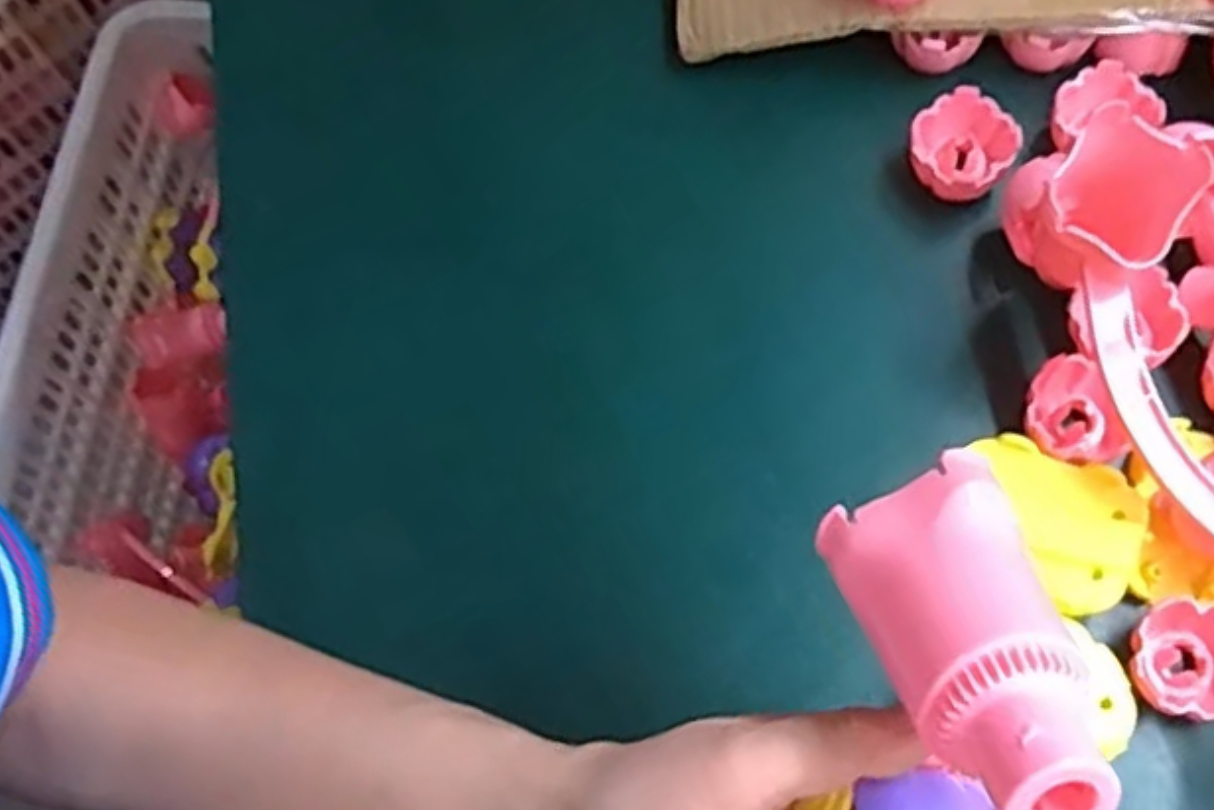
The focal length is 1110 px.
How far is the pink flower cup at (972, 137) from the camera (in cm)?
53.6
